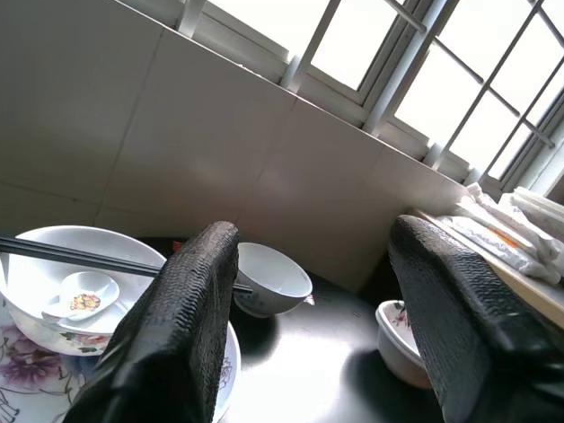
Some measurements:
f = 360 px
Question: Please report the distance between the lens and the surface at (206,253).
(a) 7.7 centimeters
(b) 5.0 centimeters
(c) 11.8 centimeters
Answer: (a) 7.7 centimeters

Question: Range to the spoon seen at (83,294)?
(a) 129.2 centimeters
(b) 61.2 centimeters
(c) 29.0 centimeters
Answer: (c) 29.0 centimeters

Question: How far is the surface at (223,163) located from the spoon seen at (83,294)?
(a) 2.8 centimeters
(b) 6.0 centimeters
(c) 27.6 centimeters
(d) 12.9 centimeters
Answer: (c) 27.6 centimeters

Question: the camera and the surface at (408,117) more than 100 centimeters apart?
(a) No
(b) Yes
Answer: (a) No

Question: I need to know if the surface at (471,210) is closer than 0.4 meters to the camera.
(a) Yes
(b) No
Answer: (b) No

